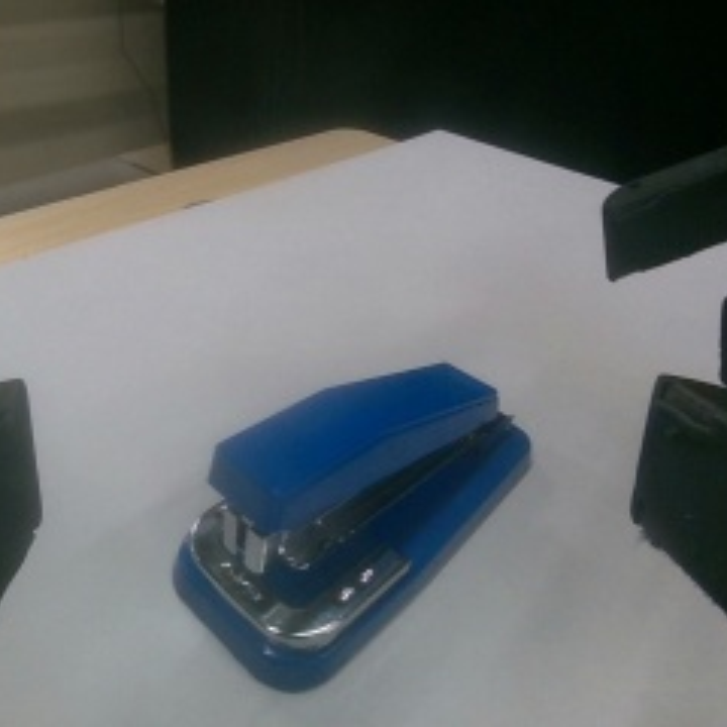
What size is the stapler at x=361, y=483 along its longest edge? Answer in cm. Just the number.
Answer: 11.4
